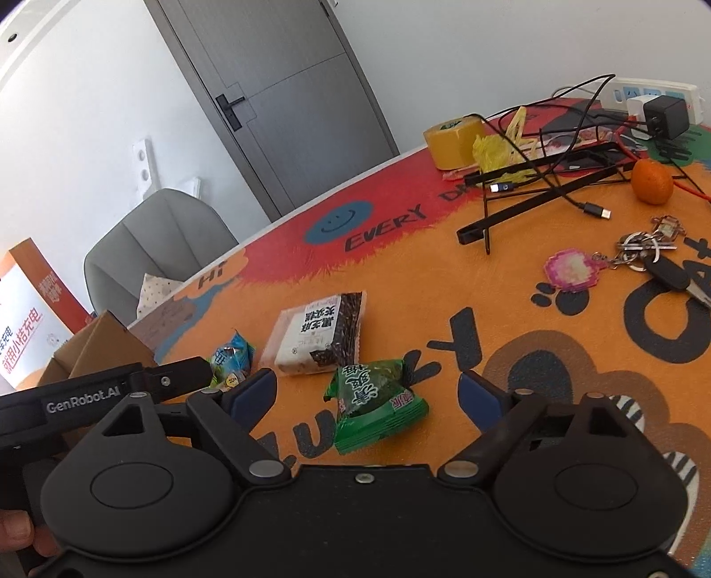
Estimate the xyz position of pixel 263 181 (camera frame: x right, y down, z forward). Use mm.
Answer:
(-579, -639, 1757)

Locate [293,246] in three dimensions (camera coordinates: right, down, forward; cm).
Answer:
(-9.0, -5.9, 41.1)

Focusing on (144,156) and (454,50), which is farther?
(144,156)

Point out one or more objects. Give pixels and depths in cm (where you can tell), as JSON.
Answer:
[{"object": "green packet", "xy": [378, 400], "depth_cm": 15.3}, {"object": "pink fob", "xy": [573, 270], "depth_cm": 19.4}, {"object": "power strip", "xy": [692, 99]}, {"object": "mandarin", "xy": [653, 181]}]

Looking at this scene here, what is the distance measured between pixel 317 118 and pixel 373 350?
1.784m

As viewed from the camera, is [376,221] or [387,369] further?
[376,221]

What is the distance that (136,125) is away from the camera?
1337 millimetres

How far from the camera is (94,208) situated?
4.743ft

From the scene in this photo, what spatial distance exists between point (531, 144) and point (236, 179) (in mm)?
1729

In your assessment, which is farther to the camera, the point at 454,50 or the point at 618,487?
the point at 454,50

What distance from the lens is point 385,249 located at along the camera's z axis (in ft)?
1.033

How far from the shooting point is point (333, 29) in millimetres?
1404

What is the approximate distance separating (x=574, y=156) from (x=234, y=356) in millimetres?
386

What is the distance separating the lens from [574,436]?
2.41 inches

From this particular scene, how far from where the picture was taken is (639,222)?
0.195 metres

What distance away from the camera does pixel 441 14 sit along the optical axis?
0.699m

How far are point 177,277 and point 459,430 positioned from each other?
3.145ft

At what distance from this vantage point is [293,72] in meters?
1.489
